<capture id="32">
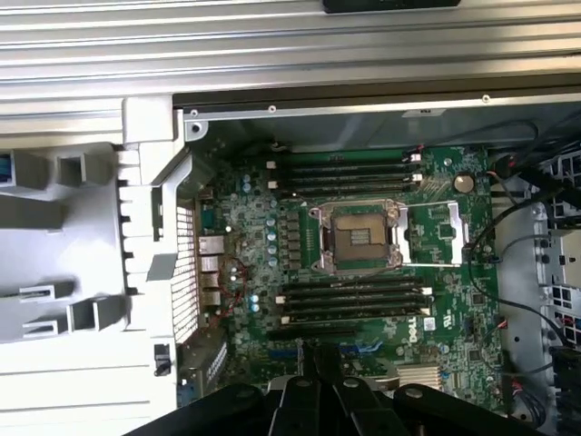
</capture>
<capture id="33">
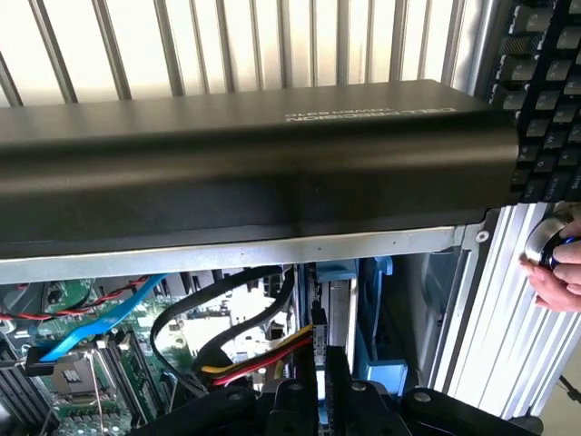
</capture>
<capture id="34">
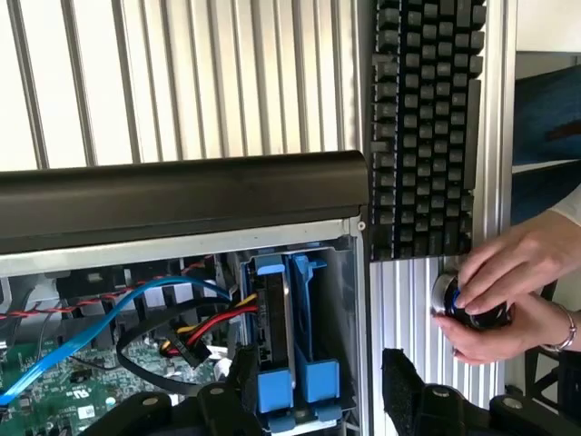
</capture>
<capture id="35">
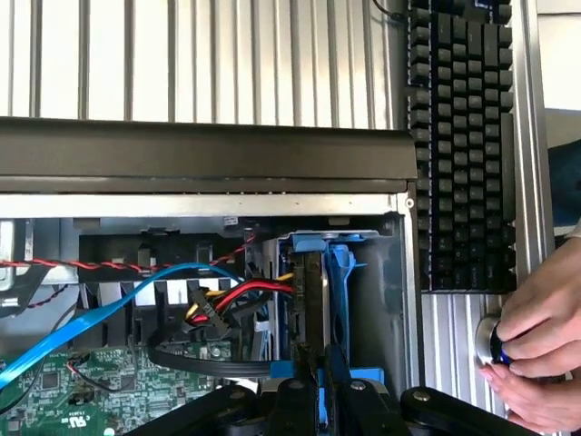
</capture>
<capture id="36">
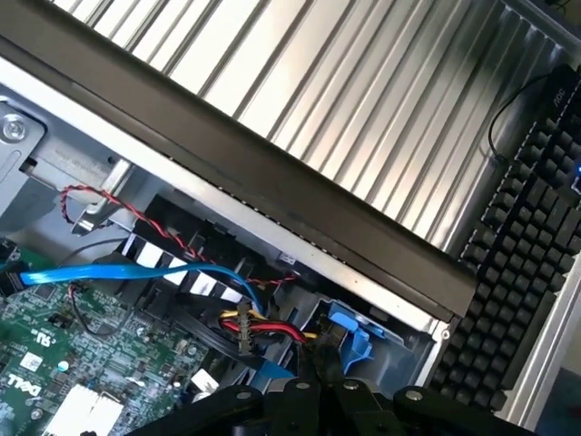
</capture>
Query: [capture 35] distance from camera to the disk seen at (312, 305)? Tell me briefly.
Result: I'd estimate 0.195 m.
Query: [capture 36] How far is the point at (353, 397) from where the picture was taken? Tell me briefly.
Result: Approximately 0.099 m.
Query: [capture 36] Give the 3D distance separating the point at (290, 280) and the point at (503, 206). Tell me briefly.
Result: I'd say 0.254 m.
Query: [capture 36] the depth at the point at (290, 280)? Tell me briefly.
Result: About 0.274 m.
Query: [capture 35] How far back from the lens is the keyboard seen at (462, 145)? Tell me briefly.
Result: Estimated at 0.356 m.
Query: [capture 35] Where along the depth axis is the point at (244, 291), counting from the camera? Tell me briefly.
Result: Depth: 0.161 m.
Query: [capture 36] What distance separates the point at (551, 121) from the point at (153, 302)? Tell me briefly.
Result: Around 0.448 m.
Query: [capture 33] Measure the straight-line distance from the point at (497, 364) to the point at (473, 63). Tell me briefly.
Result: 0.377 m
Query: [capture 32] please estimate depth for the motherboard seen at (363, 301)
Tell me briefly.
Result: About 0.370 m from the camera.
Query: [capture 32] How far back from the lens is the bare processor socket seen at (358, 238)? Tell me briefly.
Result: Roughly 0.376 m from the viewpoint.
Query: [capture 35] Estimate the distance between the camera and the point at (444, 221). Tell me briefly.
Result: 0.344 m.
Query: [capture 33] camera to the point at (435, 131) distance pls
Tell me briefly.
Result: Maybe 0.117 m.
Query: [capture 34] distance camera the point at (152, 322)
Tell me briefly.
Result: The camera is 0.221 m from the point at (152, 322).
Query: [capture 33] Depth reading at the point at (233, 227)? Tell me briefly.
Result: I'd say 0.125 m.
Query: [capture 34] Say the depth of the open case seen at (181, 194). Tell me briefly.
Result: Looks like 0.180 m.
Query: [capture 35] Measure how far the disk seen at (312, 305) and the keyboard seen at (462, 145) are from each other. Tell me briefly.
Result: Roughly 0.258 m.
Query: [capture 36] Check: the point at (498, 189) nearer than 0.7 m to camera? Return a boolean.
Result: True
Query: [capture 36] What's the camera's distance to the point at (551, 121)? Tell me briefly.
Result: It's roughly 0.396 m from the lens.
